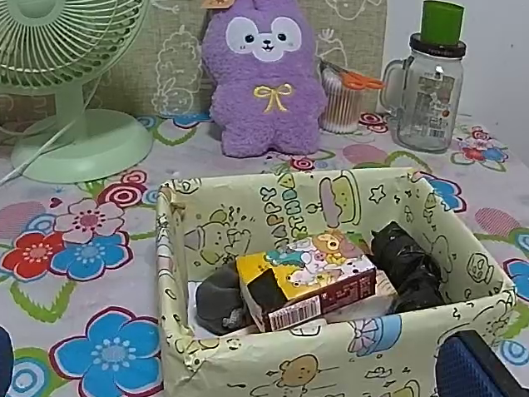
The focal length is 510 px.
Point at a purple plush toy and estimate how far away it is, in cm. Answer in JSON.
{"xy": [268, 73], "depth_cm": 57.7}
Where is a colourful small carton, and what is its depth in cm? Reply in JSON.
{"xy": [312, 285], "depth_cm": 28.3}
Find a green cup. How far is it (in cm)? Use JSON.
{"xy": [442, 23], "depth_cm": 54.7}
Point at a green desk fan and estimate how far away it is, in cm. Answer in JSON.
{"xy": [42, 15], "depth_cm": 41.6}
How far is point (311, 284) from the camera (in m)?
0.28
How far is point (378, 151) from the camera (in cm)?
61.4
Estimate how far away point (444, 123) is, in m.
0.59
